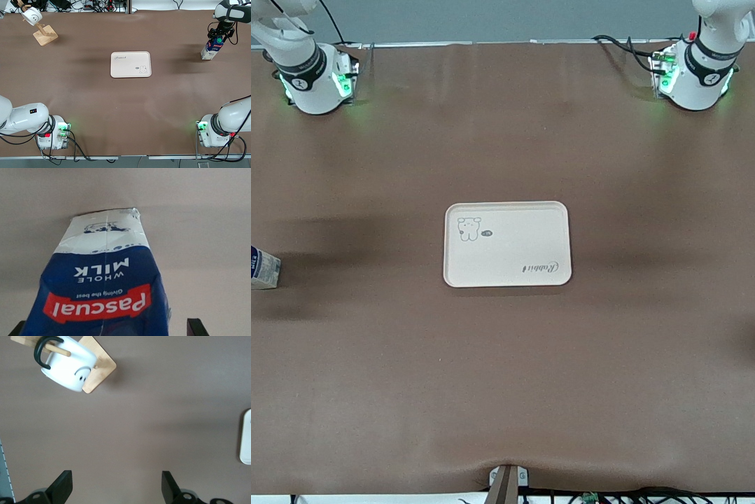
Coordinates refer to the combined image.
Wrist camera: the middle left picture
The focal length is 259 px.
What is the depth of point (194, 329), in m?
0.133
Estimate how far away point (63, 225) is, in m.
0.283
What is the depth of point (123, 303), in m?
0.126
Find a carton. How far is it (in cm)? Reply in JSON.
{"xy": [103, 318], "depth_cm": 11.8}
